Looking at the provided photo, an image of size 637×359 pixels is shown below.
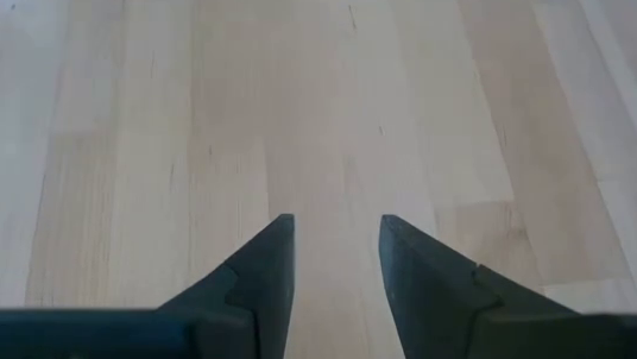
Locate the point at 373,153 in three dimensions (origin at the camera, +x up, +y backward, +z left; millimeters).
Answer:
(15, -232, -33)

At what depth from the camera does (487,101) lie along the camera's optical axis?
0.797ft

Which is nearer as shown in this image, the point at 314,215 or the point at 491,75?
the point at 314,215

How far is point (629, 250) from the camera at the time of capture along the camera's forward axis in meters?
0.21

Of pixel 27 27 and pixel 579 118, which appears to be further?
pixel 27 27

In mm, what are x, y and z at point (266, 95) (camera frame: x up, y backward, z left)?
(54, -248, 34)

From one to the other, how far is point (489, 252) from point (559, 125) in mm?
93

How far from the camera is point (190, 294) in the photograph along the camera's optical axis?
6.6 cm

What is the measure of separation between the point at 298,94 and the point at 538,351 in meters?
0.22

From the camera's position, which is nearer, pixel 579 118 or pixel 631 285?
pixel 631 285

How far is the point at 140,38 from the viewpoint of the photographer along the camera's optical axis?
0.27 m

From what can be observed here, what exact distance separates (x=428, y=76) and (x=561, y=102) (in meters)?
0.08

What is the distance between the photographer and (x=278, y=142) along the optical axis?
236 millimetres

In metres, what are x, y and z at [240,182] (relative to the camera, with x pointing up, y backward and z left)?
(-0.002, -0.227, 0.046)

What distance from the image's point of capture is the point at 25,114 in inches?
9.71

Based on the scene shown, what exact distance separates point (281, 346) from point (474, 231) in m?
0.16

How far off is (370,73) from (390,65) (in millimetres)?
14

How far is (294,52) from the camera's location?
259 mm

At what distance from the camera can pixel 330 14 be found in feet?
0.89

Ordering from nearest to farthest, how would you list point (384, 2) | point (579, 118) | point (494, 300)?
point (494, 300) < point (579, 118) < point (384, 2)

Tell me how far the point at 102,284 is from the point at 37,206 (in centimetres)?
6.8

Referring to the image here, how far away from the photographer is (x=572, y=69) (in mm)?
250

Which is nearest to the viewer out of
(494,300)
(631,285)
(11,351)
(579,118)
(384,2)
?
(11,351)
